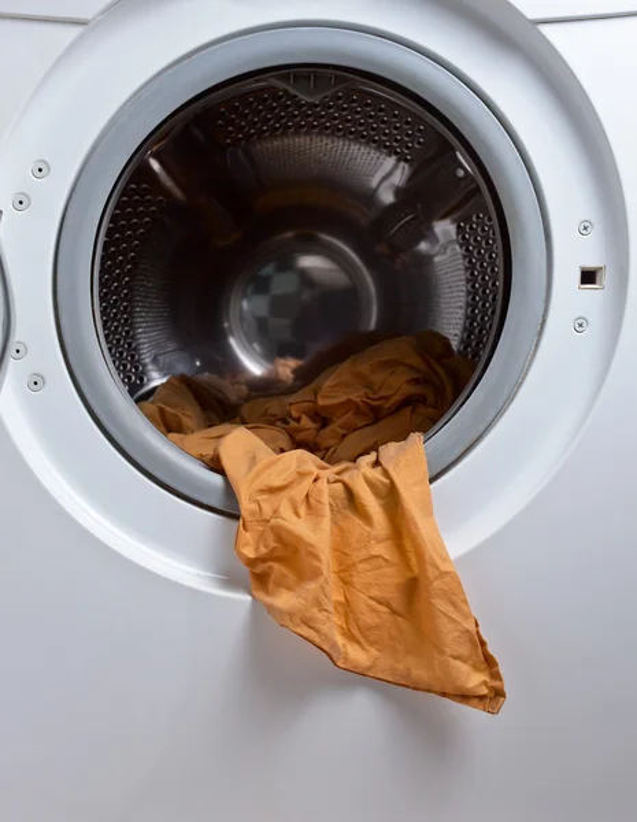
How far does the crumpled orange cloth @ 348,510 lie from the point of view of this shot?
Approximately 75.2 centimeters.
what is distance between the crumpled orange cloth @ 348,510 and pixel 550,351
Approximately 16.8 centimeters.
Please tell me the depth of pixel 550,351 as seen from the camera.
Approximately 75.1 centimeters.
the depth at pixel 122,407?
Approximately 76.5 centimeters.
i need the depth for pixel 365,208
Approximately 98.7 centimeters.
